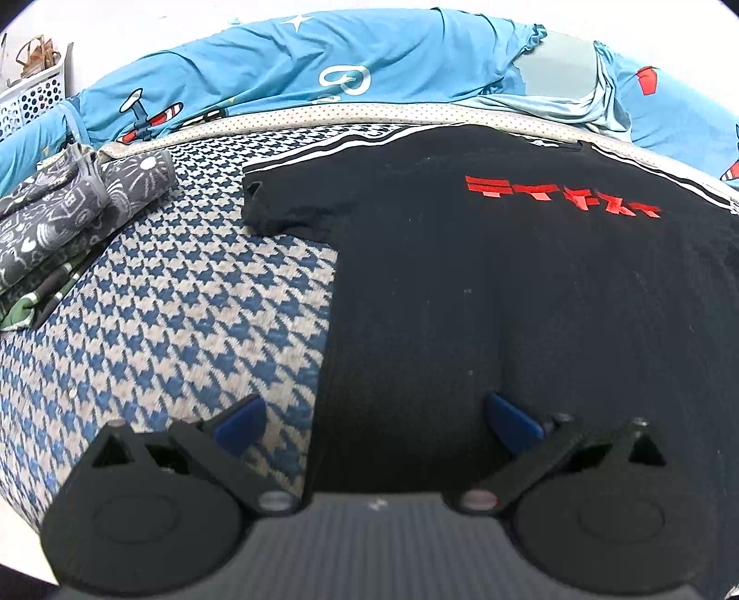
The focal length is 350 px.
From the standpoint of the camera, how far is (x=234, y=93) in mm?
407

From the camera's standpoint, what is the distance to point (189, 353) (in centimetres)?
17.6

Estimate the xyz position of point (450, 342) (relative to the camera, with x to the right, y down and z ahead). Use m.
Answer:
(0.037, 0.013, 0.170)

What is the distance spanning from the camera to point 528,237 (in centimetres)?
22.7

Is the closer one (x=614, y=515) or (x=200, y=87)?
(x=614, y=515)

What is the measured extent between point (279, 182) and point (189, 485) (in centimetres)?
26.7

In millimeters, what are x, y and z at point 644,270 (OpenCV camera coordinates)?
(207, -37, 206)

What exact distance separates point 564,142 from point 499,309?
0.353 metres

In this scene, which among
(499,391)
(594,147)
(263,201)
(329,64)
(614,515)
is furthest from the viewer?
(329,64)

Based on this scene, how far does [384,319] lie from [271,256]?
0.344ft

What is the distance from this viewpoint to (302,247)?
241 millimetres

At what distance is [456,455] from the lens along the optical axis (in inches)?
5.25

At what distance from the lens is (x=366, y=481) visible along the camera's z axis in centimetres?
12.8

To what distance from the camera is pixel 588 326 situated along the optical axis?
0.560 feet

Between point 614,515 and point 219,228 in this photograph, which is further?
point 219,228

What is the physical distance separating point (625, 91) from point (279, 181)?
20.34 inches

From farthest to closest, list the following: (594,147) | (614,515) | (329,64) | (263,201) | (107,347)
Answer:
1. (329,64)
2. (594,147)
3. (263,201)
4. (107,347)
5. (614,515)

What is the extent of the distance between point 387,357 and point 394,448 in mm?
46

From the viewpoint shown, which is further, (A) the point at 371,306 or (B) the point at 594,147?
(B) the point at 594,147

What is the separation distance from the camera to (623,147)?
35.6 cm

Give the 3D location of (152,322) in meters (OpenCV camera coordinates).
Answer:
(-0.149, 0.003, 0.193)

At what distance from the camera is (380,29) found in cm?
35.2

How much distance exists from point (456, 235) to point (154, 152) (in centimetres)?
29.4
